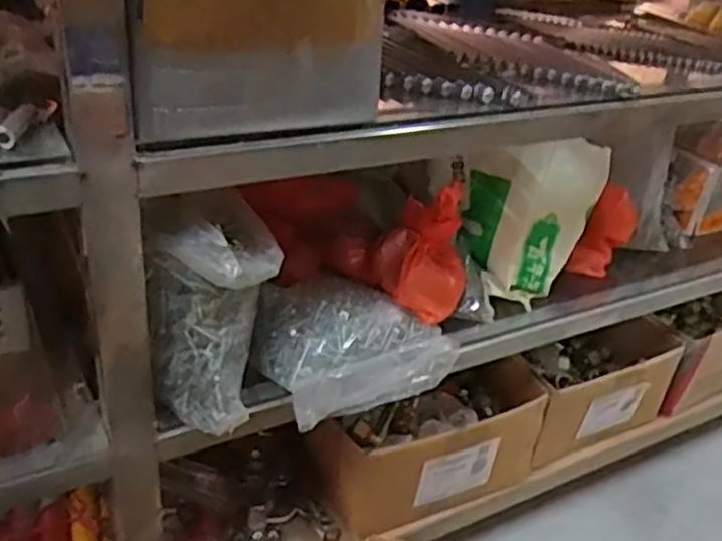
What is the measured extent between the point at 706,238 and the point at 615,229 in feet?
0.64

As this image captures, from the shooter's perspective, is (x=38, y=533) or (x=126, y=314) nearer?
(x=126, y=314)

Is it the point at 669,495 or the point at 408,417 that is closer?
the point at 408,417

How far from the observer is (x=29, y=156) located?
0.38 m

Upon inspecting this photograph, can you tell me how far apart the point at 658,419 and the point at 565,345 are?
5.78 inches

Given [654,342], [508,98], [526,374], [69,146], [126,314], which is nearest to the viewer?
[69,146]

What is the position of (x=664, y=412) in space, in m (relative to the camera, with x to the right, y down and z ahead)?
(0.381, 0.179, 0.914)

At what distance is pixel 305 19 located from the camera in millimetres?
395

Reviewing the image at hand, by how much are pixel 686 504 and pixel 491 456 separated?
1.229 ft

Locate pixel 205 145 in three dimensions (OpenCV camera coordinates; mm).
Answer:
(-89, -72, 416)

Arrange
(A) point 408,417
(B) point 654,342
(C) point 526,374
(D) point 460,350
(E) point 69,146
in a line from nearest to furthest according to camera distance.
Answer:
(E) point 69,146 < (D) point 460,350 < (A) point 408,417 < (C) point 526,374 < (B) point 654,342

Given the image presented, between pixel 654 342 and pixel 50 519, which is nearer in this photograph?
pixel 50 519

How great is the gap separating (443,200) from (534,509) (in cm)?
46.4

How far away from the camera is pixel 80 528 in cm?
65.7

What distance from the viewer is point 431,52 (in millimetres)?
605

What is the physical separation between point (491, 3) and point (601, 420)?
1.577 ft

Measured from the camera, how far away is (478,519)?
815 mm

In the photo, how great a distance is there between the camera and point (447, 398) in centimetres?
76.2

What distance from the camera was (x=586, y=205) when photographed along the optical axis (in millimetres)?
683

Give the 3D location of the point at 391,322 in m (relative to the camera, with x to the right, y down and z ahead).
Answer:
(0.025, 0.043, 0.600)

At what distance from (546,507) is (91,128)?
0.74 m

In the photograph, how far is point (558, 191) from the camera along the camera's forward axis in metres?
0.67

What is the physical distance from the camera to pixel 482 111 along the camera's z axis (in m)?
0.52
